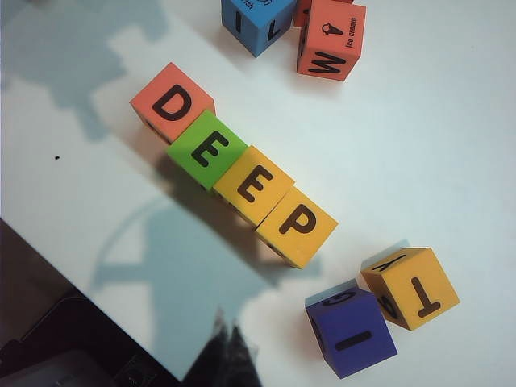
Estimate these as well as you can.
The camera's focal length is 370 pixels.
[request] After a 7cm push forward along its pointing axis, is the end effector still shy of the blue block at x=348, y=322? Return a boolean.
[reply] True
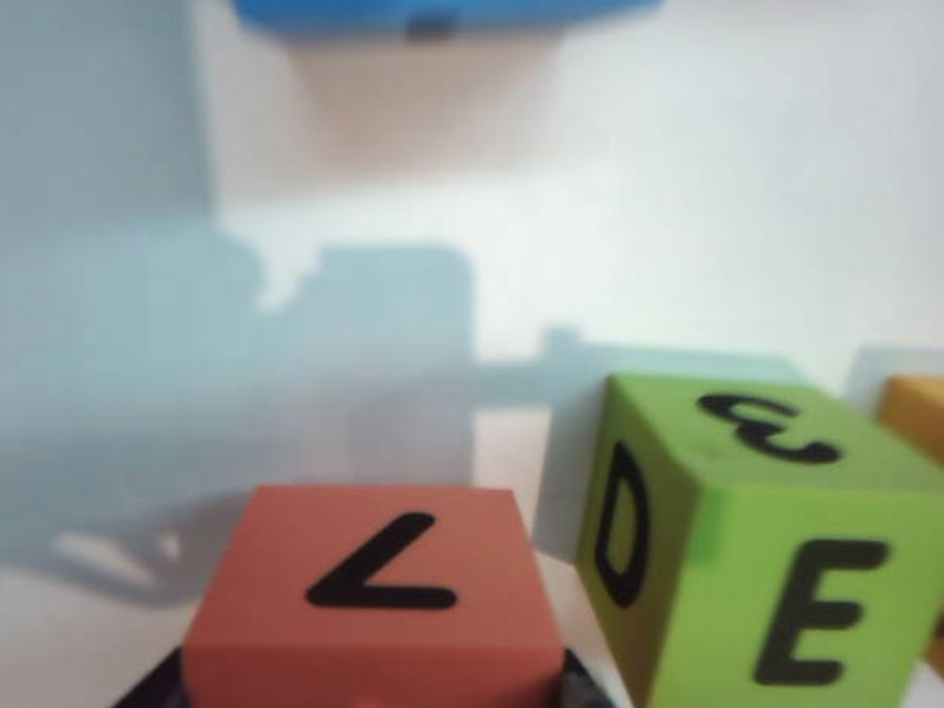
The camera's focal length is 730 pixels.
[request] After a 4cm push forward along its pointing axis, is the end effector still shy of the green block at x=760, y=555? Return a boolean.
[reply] False
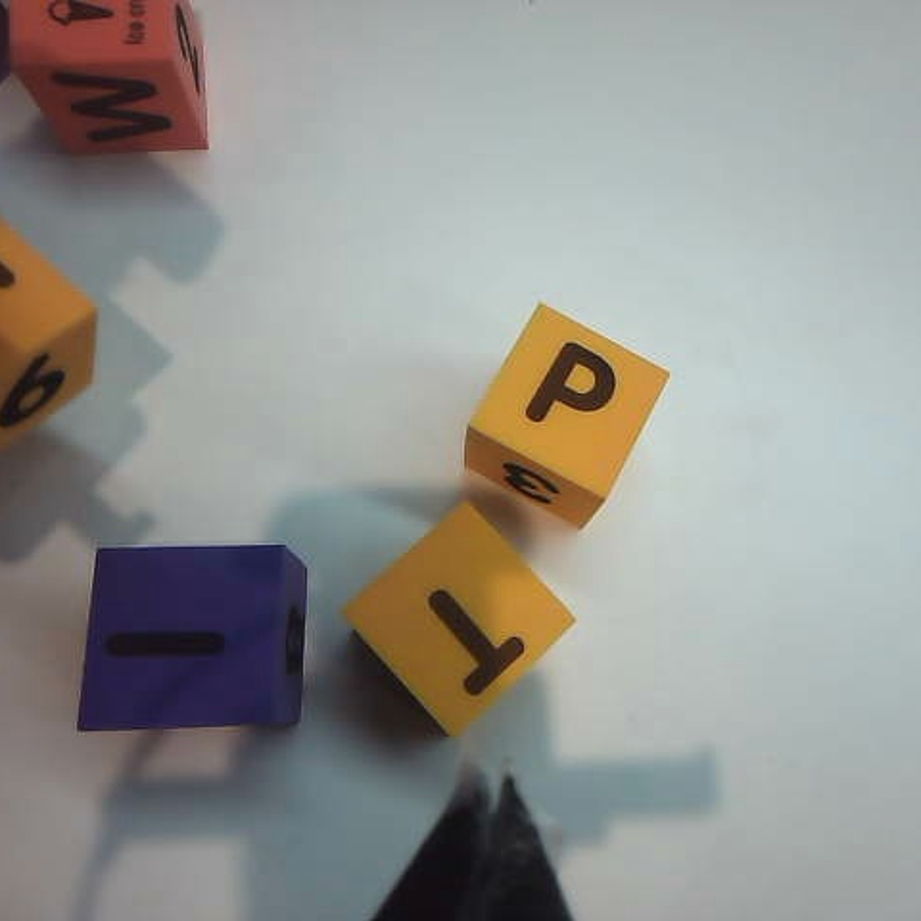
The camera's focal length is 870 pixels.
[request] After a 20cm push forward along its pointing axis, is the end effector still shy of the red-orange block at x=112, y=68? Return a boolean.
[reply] True
